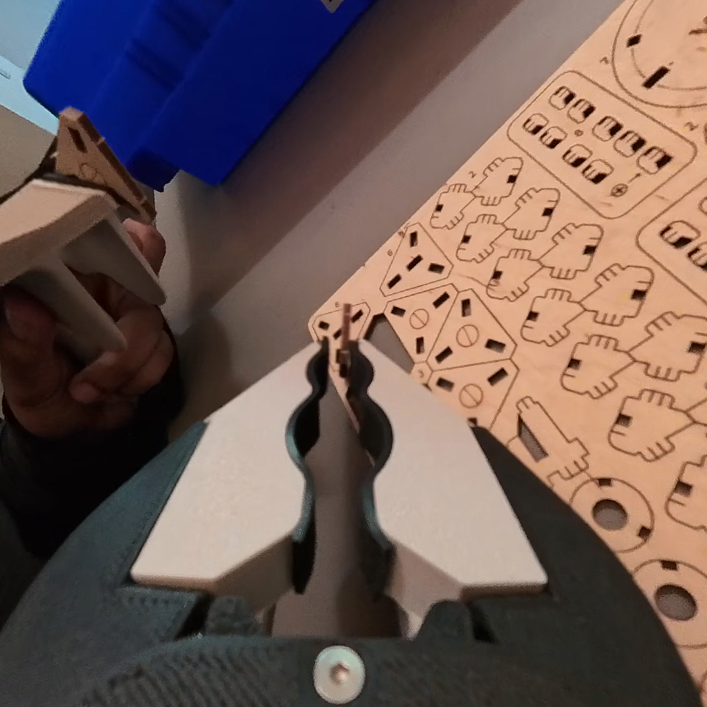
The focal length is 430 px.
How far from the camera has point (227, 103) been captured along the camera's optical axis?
233 millimetres

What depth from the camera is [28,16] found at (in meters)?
3.68

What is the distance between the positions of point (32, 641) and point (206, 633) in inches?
0.89

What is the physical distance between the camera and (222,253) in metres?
0.25

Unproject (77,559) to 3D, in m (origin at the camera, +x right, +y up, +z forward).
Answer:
(-0.043, -0.032, 0.063)

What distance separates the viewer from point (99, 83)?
202 millimetres

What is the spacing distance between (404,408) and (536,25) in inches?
6.00

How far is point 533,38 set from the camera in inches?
6.34

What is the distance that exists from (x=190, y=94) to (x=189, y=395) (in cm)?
15.6

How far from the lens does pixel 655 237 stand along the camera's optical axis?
11.8 cm

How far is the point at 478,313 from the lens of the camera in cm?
14.3

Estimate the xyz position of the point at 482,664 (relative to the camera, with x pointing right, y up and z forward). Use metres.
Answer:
(0.015, -0.037, 0.049)

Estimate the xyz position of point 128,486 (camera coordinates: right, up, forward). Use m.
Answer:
(-0.042, -0.025, 0.076)

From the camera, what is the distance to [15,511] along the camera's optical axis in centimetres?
24.4

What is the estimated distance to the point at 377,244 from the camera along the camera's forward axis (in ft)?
0.59
